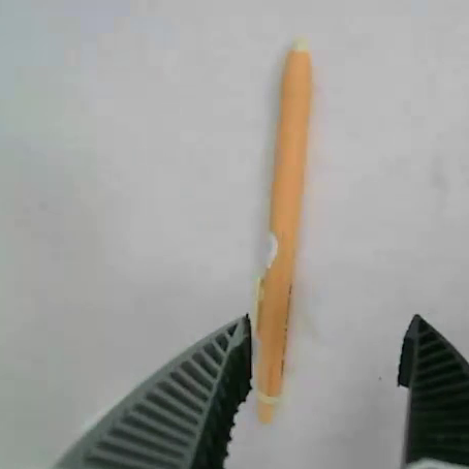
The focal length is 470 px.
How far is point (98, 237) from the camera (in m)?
0.204
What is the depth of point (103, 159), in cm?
19.8
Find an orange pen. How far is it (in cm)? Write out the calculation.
Location: (285, 196)
Edges: (260, 420), (302, 42)
Apparent size = sqrt((302 - 260)^2 + (420 - 42)^2) = 380 px
Real size ≈ 15.1 cm
Depth = focal length * real size / apparent size = 470 * 15.1 / 380 = 18.7 cm
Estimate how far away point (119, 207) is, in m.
0.200
